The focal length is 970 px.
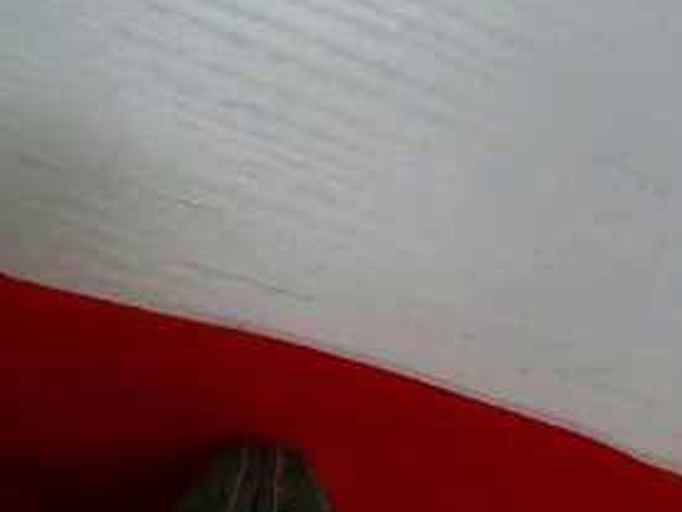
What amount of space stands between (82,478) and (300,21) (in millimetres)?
75

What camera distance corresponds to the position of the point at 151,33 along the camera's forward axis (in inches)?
5.52

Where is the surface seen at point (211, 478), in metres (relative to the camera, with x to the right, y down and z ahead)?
(-0.018, 0.030, 0.129)

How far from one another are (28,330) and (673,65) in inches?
4.41

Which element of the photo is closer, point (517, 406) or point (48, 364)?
point (48, 364)

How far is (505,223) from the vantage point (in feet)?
0.536

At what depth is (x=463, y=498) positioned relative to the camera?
0.540 ft

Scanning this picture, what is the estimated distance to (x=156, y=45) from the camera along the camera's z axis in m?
0.141

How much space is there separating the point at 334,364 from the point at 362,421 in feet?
0.035

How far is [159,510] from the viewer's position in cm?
10.9

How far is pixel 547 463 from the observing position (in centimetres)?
16.9

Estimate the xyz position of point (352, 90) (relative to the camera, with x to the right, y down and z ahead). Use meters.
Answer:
(0.002, -0.025, 0.151)

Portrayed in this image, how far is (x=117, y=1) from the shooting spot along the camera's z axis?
0.138 meters

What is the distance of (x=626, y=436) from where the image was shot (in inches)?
7.08

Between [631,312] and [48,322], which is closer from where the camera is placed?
[48,322]

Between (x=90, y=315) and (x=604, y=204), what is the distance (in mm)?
87

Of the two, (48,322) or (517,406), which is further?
(517,406)

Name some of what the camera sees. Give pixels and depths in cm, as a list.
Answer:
- red cloth (515, 498): 16.7 cm
